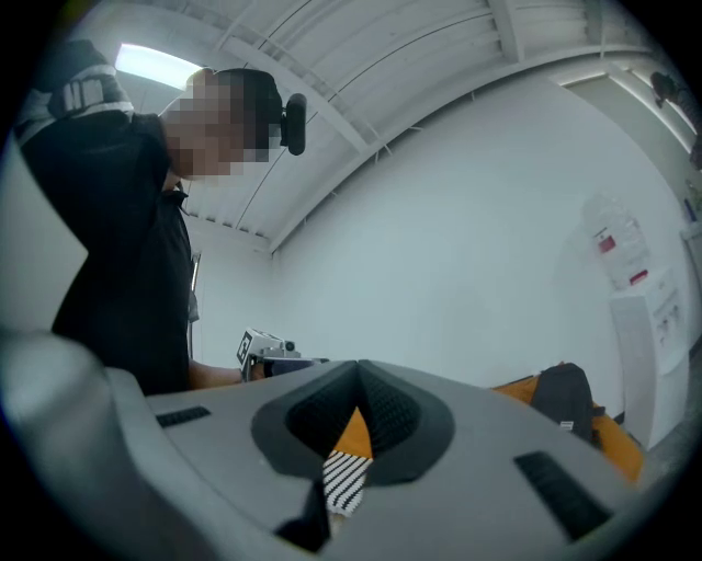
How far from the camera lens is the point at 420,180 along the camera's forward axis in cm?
106.1

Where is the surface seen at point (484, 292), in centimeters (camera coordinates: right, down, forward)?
(67.5, 7.6, 73.4)

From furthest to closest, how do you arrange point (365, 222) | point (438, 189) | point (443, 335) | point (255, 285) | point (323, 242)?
point (255, 285), point (323, 242), point (365, 222), point (438, 189), point (443, 335)

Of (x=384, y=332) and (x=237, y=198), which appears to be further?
(x=237, y=198)

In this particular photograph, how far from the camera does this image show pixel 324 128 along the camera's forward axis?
1088 mm

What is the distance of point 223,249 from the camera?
1.61 metres

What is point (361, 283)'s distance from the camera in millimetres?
1232

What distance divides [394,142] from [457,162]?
0.68 m

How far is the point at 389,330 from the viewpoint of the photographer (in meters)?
1.03

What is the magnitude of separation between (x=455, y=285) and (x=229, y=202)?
216.1cm

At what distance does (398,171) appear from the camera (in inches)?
46.83

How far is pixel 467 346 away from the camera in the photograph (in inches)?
28.93

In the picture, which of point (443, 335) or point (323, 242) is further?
point (323, 242)

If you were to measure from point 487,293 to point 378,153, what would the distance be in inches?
58.31

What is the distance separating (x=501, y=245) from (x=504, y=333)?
45.6 cm

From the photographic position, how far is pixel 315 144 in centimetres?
119.4

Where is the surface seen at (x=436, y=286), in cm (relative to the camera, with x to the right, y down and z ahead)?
(47.0, 5.2, 90.2)

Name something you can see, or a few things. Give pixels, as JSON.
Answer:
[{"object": "backpack", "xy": [564, 401]}]
